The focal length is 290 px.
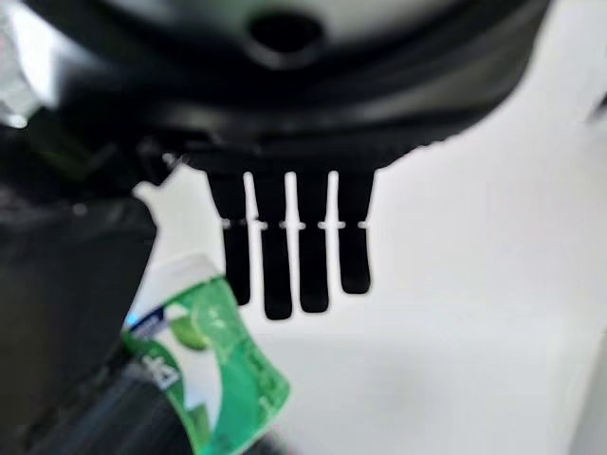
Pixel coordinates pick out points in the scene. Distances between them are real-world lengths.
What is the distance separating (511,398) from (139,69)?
0.708m

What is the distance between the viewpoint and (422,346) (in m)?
0.563

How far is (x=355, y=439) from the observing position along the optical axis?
0.535 m

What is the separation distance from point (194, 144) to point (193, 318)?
7.2 cm

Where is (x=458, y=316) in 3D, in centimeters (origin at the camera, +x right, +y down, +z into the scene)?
(31.4, 15.9, 57.5)

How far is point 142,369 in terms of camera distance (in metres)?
0.094

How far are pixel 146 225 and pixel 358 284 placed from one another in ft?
0.283

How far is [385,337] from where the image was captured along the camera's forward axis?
0.569 meters

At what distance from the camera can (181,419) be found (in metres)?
0.099

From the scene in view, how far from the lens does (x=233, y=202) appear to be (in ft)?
0.410

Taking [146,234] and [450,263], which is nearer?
[146,234]

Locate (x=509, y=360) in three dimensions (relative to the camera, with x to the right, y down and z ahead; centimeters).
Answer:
(40.1, 23.9, 55.3)

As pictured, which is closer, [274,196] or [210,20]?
[210,20]

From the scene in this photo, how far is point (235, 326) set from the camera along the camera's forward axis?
0.383 ft

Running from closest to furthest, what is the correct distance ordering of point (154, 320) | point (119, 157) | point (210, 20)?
point (210, 20), point (119, 157), point (154, 320)

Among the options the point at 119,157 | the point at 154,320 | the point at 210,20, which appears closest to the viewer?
the point at 210,20

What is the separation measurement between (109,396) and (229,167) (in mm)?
75

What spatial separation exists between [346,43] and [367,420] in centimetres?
63.3

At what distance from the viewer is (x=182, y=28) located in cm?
4.3

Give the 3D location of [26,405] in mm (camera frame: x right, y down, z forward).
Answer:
(-56, 34, 57)

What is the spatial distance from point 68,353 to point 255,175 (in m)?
0.077

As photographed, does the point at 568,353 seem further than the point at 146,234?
Yes

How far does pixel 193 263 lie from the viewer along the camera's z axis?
12.7 centimetres
